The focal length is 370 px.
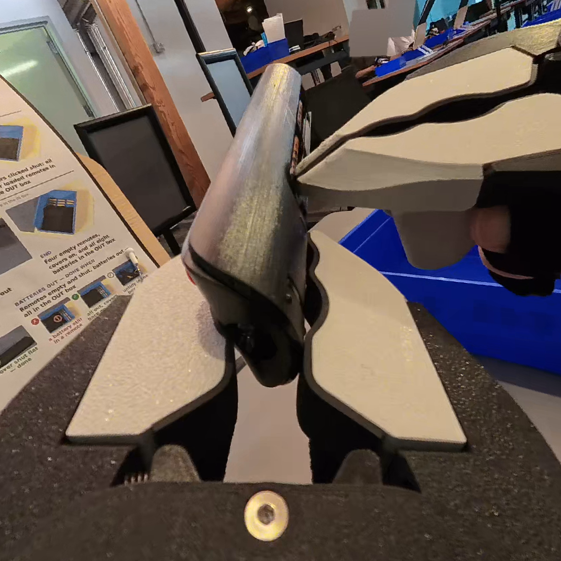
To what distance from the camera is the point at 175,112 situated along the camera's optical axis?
2.883 m

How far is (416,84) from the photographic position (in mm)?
130

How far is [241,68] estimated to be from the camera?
101.6 cm

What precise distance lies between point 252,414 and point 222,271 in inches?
15.68

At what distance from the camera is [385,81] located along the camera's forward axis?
4.032 m

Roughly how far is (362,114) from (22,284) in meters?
0.377

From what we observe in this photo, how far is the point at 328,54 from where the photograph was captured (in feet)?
8.744

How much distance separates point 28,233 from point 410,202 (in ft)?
1.313

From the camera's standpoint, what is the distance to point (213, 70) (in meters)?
0.865

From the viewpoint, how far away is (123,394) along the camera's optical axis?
7.0cm

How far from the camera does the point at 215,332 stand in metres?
0.084

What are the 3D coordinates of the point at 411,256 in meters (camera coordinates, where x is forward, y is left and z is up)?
(0.142, -0.050, 0.010)

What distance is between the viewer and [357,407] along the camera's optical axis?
0.070 m

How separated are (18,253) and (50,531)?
400 mm

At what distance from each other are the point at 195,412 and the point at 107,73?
5.239 metres

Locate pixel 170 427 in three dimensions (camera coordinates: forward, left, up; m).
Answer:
(0.066, 0.019, -0.025)

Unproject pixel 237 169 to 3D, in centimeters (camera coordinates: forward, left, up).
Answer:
(9.9, 1.2, 3.1)
